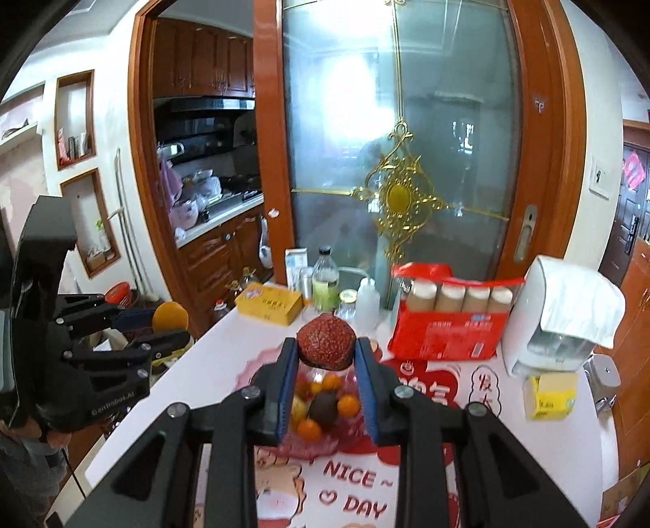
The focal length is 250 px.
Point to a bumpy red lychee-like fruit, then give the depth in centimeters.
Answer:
[326,342], 11.6 centimeters

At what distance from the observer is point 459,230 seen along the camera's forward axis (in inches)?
21.75

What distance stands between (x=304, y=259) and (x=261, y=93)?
51.4 centimetres

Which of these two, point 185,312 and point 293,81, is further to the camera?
point 293,81

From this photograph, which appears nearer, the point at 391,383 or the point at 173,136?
the point at 391,383

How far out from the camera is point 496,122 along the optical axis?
0.38m

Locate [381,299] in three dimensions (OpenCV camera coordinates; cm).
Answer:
(16.9, 5.9, 74.6)

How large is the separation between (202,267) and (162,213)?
498mm

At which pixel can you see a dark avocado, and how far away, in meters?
[323, 406], 0.409 meters

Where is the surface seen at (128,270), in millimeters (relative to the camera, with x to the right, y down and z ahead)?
(-1251, -57, 1205)

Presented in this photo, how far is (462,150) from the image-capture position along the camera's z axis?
0.46 m

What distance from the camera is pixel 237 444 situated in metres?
0.06

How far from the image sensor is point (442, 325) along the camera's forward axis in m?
0.48

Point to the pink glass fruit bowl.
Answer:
(309,447)

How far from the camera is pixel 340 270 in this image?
2.436ft

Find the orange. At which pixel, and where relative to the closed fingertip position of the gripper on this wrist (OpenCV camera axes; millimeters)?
[170, 317], offset (-129, -6, 44)

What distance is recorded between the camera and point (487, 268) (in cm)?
56.5

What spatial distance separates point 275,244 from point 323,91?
479mm

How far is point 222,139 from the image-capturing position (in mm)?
1863

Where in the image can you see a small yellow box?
[549,396]

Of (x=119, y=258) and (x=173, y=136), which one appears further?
(x=173, y=136)

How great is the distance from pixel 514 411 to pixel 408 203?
1.862ft
